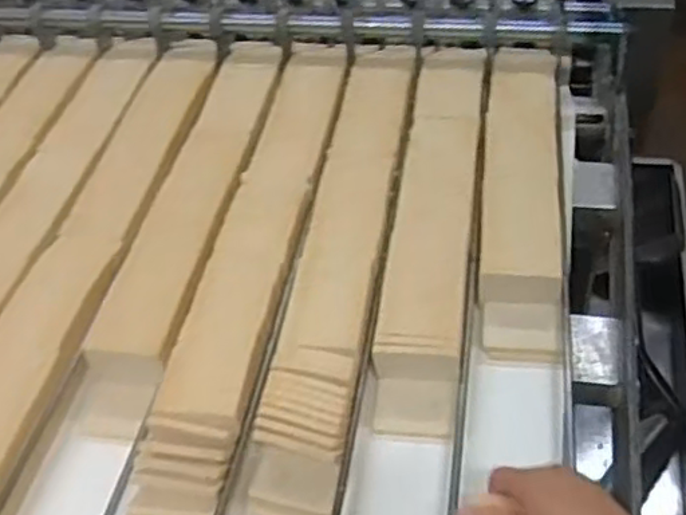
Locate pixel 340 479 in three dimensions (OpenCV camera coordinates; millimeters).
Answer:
(-2, 176, 623)

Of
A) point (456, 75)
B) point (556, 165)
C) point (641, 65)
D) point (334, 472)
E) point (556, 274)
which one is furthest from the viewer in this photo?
point (641, 65)

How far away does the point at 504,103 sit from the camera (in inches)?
35.89

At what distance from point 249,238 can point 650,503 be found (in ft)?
4.542

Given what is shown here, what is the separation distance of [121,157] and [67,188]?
0.224 ft

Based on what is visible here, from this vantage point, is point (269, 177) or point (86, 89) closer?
point (269, 177)

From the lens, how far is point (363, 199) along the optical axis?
836mm

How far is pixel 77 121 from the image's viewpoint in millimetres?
972

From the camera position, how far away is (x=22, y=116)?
3.298 ft

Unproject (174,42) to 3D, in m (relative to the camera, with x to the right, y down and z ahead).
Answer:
(-0.225, -0.288, 1.071)

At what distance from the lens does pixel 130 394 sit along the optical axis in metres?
0.751

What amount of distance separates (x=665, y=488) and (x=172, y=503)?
147.1 centimetres

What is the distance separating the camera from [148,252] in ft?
2.683

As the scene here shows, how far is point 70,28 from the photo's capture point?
1109 mm

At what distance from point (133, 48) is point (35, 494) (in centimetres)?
64.2

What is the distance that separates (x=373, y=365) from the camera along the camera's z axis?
699mm

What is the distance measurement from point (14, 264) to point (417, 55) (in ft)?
1.750

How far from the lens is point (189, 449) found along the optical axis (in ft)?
2.149

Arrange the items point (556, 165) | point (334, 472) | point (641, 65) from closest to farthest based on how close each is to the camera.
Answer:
point (334, 472)
point (556, 165)
point (641, 65)

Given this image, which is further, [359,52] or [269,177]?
[359,52]

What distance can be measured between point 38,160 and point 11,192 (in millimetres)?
55

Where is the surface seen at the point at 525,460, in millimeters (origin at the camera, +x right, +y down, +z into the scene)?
(154, 171, 657)

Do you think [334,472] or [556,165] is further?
[556,165]
